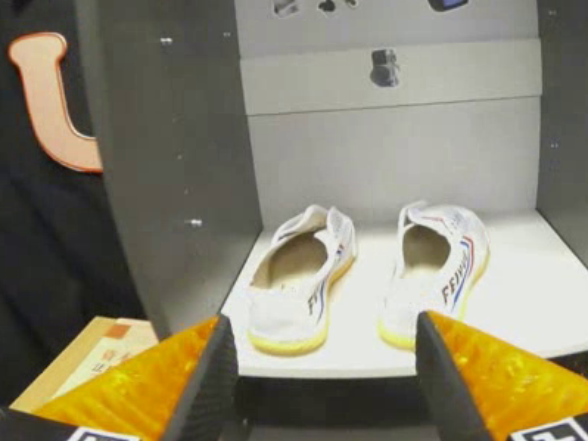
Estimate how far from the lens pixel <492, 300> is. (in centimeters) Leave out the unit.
38.8

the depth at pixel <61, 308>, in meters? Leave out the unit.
0.876

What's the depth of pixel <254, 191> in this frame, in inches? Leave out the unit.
21.5

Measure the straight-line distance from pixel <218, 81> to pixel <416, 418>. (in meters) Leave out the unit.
0.443

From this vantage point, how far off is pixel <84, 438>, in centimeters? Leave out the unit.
8.4

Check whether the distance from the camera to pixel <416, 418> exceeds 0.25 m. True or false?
True

